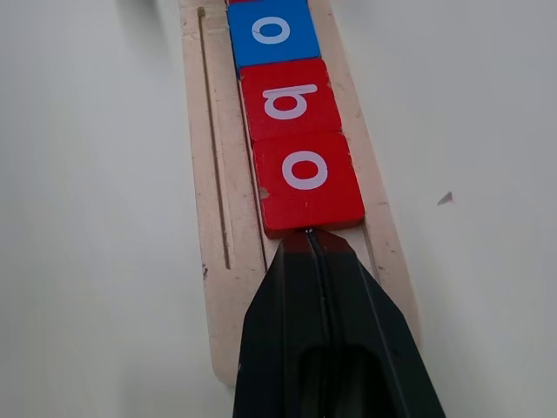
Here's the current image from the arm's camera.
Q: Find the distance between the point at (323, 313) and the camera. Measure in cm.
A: 6.4 centimetres, roughly.
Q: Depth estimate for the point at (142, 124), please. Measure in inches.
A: Somewhere near 4.9 inches.
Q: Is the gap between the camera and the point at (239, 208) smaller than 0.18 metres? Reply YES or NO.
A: YES
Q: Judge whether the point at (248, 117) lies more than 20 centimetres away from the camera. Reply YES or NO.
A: NO
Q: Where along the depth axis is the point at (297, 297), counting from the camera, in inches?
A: The depth is 2.7 inches.
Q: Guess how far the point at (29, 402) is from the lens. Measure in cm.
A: I'd say 9.6 centimetres.
